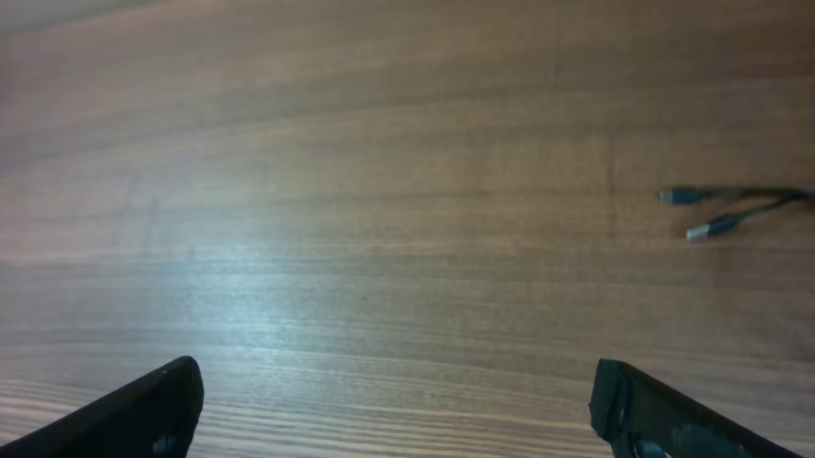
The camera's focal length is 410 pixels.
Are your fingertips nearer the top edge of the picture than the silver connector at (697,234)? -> No.
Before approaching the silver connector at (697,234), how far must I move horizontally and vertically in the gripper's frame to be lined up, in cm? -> Right by 21 cm, down by 5 cm.
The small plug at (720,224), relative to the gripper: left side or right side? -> Right.
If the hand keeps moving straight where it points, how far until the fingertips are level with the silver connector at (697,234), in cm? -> 19 cm.
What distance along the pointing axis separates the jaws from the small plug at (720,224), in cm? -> 20 cm.
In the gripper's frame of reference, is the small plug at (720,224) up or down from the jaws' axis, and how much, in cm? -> Down by 5 cm.
